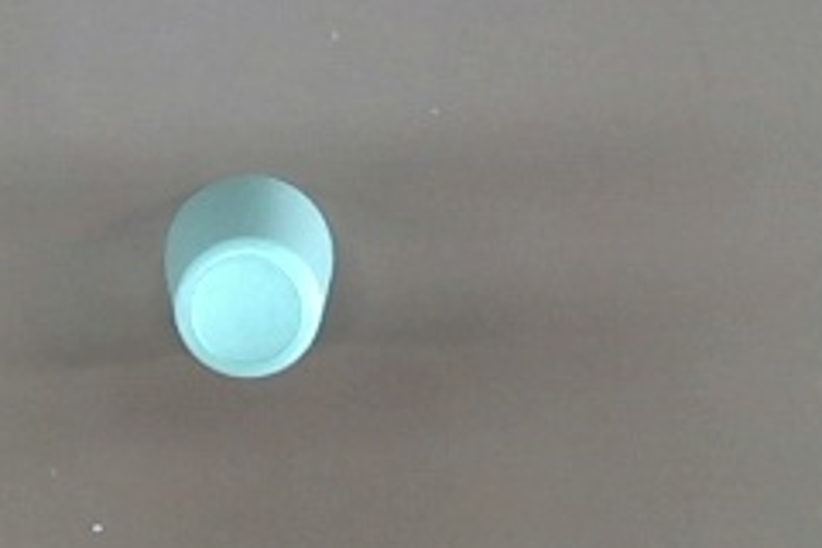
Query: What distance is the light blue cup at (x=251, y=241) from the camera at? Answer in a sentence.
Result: Looking through the camera, the light blue cup at (x=251, y=241) is about 0.508 m away.
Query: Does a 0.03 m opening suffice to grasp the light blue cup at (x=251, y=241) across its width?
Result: No.
